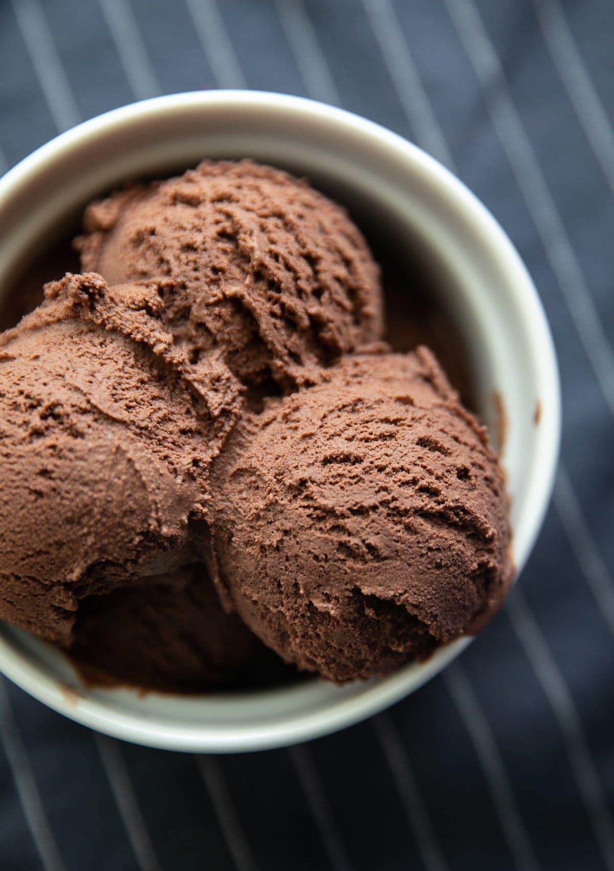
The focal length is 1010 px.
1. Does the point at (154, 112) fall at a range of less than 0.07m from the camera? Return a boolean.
false
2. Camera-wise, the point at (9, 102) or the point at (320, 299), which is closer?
the point at (320, 299)
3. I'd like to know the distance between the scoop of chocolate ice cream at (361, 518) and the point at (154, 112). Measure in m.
0.076m
